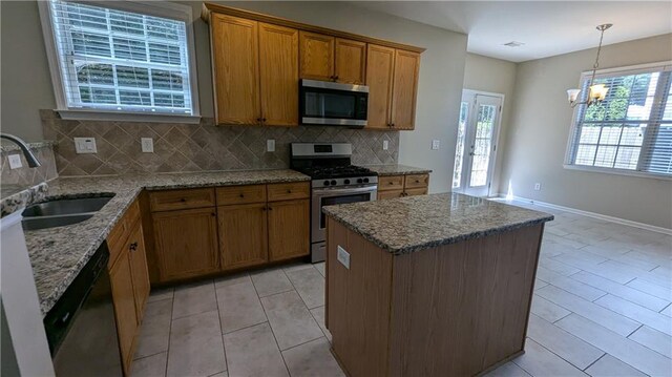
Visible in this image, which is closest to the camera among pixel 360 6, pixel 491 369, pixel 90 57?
pixel 491 369

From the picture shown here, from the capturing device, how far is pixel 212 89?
8.78ft

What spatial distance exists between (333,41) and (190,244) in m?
2.32

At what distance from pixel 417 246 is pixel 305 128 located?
2313 millimetres

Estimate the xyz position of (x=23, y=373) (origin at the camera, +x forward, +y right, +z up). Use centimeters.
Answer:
(52, -57, -34)

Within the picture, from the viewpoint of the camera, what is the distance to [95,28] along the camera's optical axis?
2.27m

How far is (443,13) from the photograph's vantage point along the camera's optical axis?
3.30 meters

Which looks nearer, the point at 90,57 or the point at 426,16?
the point at 90,57

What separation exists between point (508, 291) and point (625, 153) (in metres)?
4.60

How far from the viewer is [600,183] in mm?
4629

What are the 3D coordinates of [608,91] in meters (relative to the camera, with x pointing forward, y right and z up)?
(4.49, 4.33, 1.53)

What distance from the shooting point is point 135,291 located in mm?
1727

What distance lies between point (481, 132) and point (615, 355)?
4.50 m

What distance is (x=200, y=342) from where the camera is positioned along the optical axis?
1817 millimetres

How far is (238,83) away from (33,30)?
57.9 inches

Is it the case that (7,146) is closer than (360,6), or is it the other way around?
(7,146)

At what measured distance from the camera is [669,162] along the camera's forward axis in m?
3.92

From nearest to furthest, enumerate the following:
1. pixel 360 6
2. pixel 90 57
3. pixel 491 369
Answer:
1. pixel 491 369
2. pixel 90 57
3. pixel 360 6

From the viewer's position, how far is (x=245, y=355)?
5.67 feet

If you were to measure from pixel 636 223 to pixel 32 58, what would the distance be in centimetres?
733

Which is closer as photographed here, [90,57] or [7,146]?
[7,146]

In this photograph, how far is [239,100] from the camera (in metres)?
2.56

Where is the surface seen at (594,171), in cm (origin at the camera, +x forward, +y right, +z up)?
(468, 428, 28)
